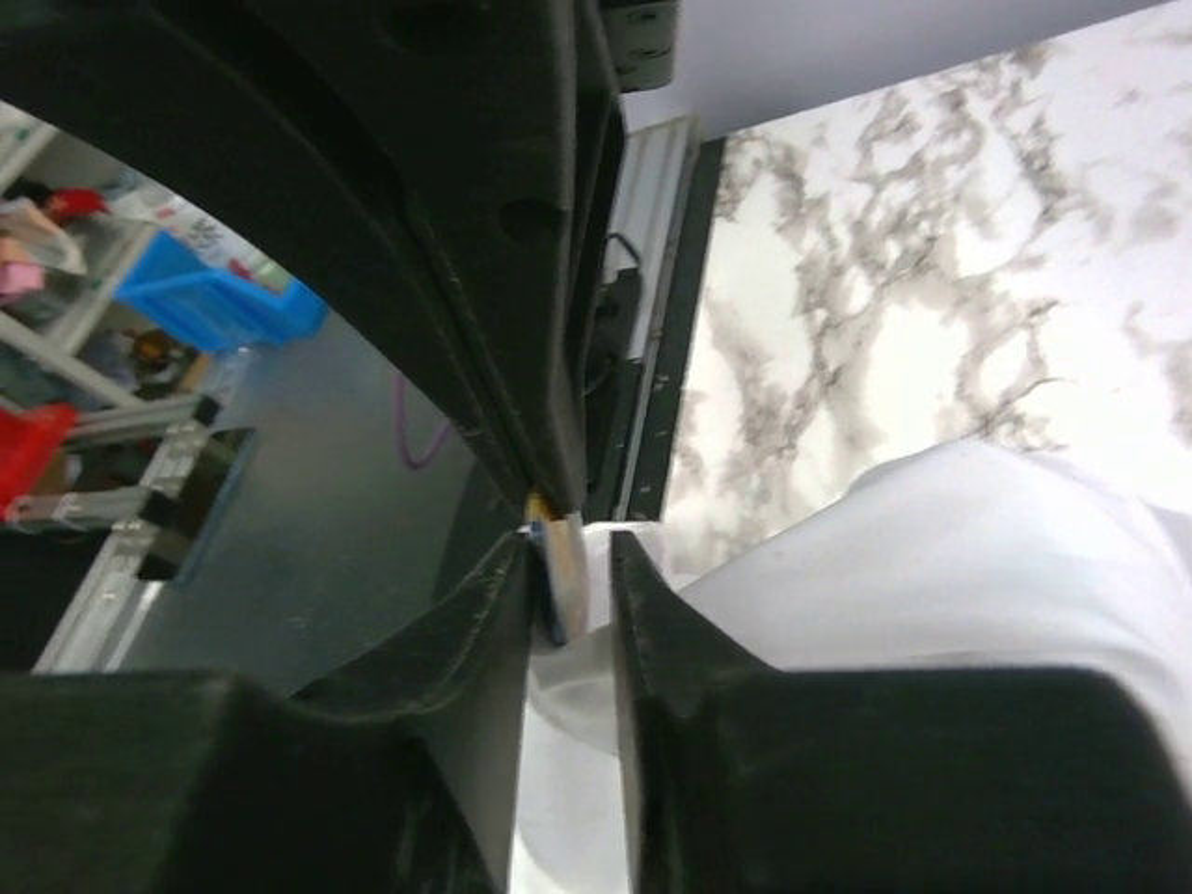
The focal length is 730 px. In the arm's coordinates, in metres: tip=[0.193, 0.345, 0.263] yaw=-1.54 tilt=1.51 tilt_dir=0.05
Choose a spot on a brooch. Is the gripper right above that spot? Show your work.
Brooch: pixel (557, 578)
Where the gripper would land: (571, 547)
Offset right in the image ≈ -0.002 m
Offset up in the image ≈ -0.007 m
Image right, in the arm's axes = (cos(yaw), sin(yaw)) = (cos(-1.54), sin(-1.54)) = (0.031, -1.000)
Image up, in the arm's axes = (-sin(yaw), cos(yaw)) = (1.000, 0.031)
Move = offset right × image right + offset up × image up = -0.002 × (0.031, -1.000) + (-0.007) × (1.000, 0.031) = (-0.007, 0.002) m
Target = tip + move = (0.193, 0.345) + (-0.007, 0.002) = (0.186, 0.347) m
Length of the move = √((-0.007)² + 0.002²) = 0.007 m
Lined up (within 0.02 m)? 0.007 < 0.02, so yes
